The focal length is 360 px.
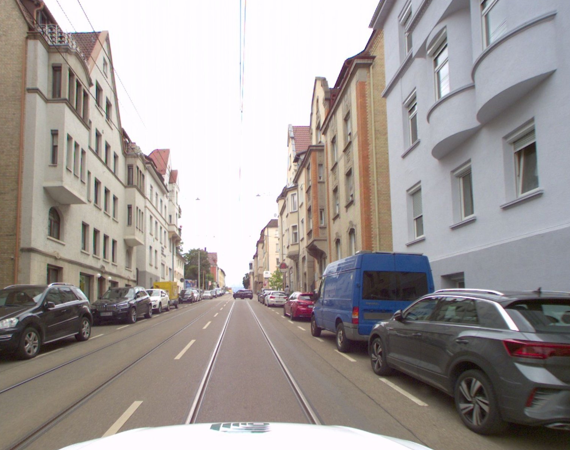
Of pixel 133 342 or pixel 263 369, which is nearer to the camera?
pixel 263 369

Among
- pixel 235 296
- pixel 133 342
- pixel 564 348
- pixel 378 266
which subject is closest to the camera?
pixel 564 348

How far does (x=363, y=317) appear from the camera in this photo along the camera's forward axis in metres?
8.14

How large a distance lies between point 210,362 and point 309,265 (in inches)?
1006

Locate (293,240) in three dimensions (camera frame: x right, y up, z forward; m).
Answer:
(0.55, -1.65, 37.38)

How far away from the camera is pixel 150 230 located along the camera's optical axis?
36357mm

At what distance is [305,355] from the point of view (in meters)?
8.03

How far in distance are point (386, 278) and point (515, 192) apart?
3.45 meters

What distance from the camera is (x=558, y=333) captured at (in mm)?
3694

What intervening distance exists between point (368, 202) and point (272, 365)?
42.1 ft

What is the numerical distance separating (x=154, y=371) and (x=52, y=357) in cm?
315

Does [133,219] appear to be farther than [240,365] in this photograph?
Yes

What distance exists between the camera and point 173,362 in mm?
6932

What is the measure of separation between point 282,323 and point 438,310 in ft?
36.9

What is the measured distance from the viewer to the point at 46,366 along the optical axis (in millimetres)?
6338

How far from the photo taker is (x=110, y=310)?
1452 centimetres

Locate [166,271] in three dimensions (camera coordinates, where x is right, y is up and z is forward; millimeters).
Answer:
(-14797, -5493, 42917)

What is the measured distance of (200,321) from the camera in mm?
15904

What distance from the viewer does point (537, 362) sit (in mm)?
3581

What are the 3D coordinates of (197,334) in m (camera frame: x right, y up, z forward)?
(-3.00, -3.60, 11.54)

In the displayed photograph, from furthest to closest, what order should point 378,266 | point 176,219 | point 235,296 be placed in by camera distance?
1. point 235,296
2. point 176,219
3. point 378,266

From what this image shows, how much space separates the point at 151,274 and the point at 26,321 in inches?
1132

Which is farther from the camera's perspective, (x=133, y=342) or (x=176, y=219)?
(x=176, y=219)
